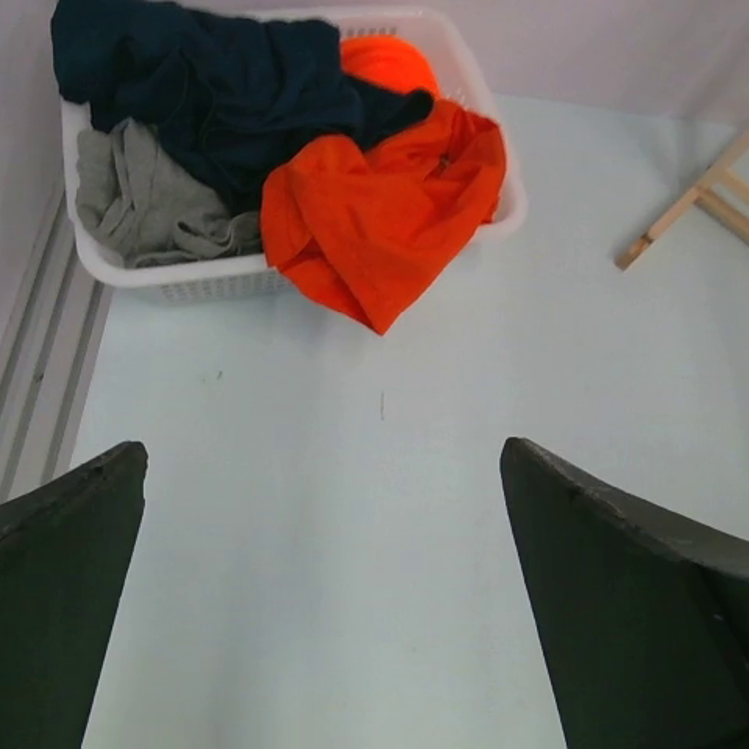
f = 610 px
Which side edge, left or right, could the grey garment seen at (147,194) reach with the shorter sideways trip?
left
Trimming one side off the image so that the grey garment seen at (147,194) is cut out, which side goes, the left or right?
left
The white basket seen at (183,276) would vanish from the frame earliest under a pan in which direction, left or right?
right
